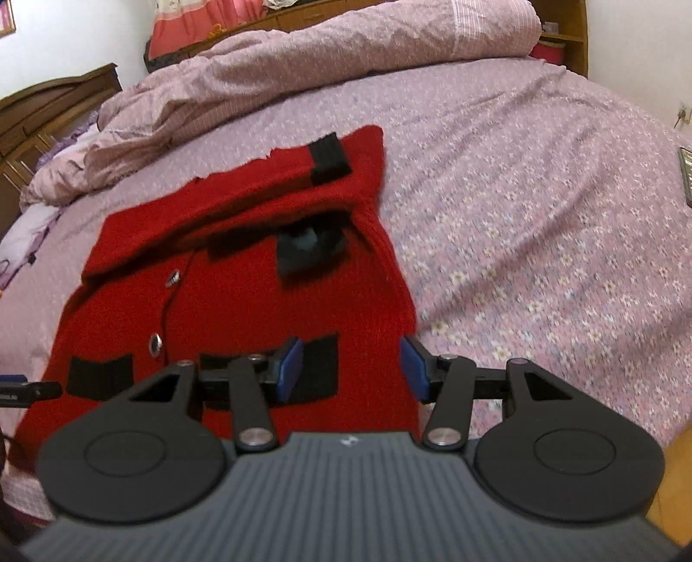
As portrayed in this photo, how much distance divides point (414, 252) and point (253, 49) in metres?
0.691

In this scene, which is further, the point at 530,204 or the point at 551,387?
the point at 530,204

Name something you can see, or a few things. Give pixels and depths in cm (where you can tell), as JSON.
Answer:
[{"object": "wooden headboard", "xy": [56, 103]}, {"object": "rumpled pink duvet", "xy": [325, 60], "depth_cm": 62.6}]

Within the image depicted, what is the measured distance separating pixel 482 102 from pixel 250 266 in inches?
16.40

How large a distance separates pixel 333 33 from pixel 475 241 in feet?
2.144

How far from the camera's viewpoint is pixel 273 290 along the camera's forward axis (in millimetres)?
247

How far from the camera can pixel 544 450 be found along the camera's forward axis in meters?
0.046

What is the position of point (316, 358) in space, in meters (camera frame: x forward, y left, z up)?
(0.202, 0.023, -0.059)

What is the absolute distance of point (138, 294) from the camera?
11.35 inches

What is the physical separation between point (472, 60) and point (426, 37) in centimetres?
13.5

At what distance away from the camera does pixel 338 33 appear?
606 mm

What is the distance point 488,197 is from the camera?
10.52 inches

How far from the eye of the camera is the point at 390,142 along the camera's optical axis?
1.258 feet

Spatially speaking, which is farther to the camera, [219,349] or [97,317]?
[97,317]

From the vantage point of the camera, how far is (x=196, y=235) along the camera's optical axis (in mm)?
307

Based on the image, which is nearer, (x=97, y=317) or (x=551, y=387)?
(x=551, y=387)

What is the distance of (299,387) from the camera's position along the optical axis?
19.3 centimetres

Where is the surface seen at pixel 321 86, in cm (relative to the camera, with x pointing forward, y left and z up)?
(69.1, 7.1, 43.6)
